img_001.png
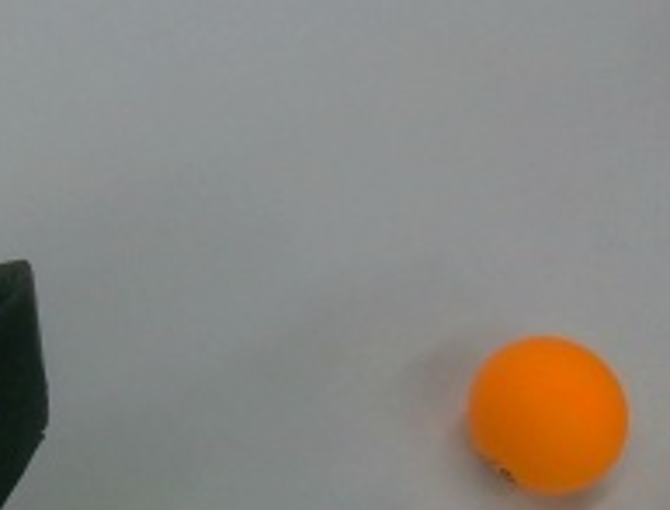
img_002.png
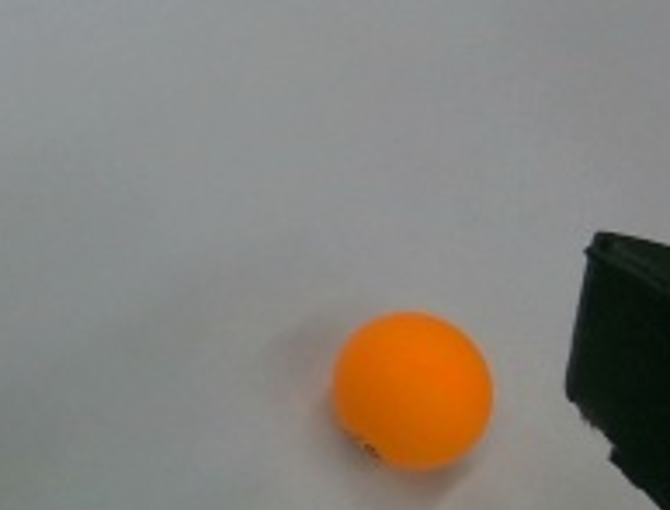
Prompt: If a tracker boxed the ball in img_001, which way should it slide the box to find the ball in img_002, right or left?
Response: left

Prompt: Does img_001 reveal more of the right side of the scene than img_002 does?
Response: no

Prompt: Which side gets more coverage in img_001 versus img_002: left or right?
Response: left

